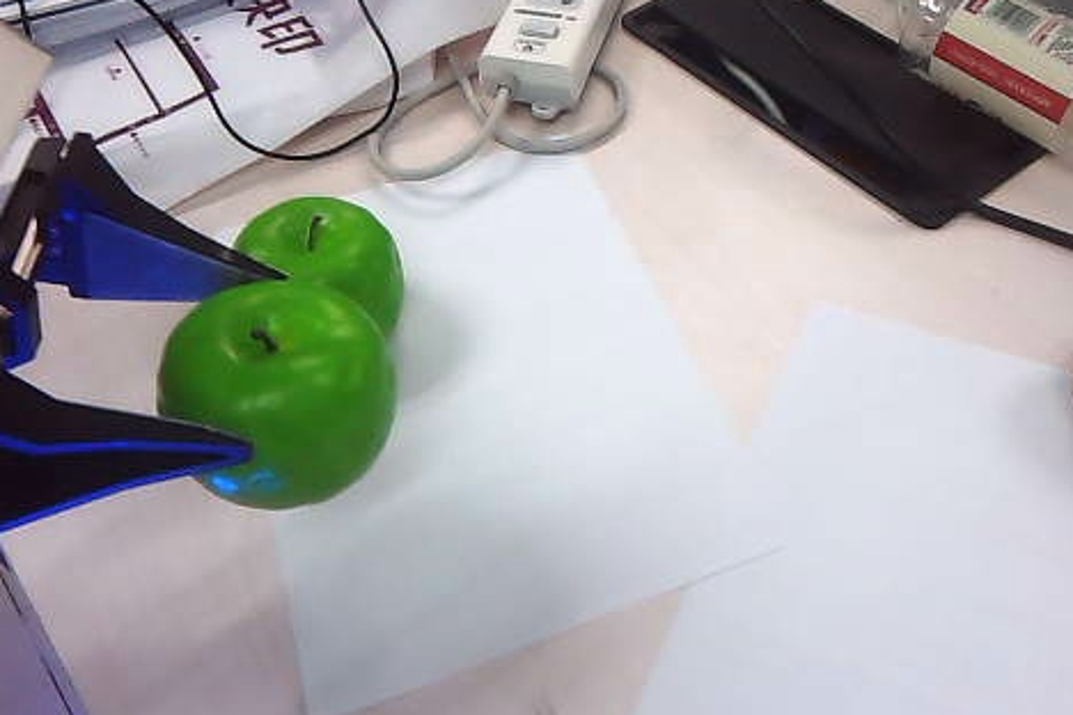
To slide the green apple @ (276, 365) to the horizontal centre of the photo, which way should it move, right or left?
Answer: Right
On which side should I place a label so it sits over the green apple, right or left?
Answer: Left
